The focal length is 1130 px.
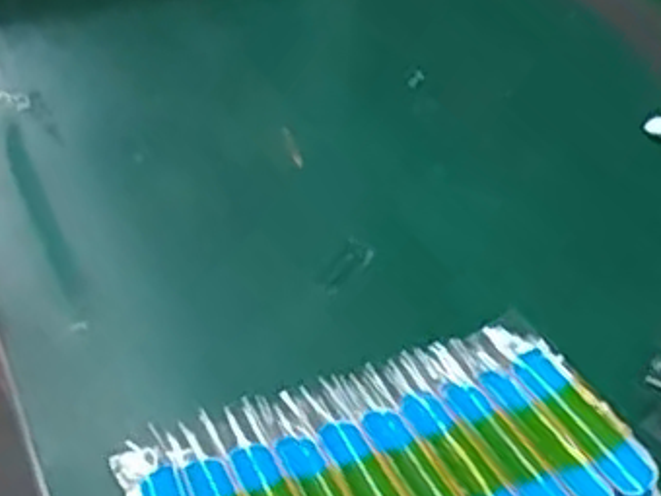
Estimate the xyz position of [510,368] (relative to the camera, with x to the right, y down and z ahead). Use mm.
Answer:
(64, 43, 407)

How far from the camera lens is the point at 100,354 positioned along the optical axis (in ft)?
1.311

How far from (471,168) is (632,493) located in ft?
0.603

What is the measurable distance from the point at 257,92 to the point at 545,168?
0.137 meters

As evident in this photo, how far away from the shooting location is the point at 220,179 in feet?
1.567

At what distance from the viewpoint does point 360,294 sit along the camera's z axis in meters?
0.445

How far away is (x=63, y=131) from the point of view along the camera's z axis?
0.510m

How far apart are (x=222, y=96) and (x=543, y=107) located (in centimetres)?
15.2

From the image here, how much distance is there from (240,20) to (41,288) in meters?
0.224

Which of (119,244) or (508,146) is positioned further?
(508,146)

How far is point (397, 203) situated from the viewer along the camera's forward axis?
47.6 centimetres

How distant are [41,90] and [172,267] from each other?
15.2 centimetres

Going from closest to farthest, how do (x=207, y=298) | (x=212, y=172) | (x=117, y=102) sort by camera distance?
(x=207, y=298), (x=212, y=172), (x=117, y=102)

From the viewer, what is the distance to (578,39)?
1.944 feet

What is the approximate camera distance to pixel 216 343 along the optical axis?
0.413 metres

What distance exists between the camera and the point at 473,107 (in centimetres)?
53.4

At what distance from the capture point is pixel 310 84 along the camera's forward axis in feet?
1.765

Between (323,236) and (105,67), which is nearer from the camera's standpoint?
(323,236)

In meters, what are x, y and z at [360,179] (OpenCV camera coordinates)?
(0.013, -0.029, 0.484)

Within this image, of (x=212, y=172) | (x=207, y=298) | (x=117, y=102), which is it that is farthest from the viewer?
(x=117, y=102)

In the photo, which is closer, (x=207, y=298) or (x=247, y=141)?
(x=207, y=298)

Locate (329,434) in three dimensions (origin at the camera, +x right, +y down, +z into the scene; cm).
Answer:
(0.0, 6.1, 37.1)

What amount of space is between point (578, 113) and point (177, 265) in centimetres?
21.8
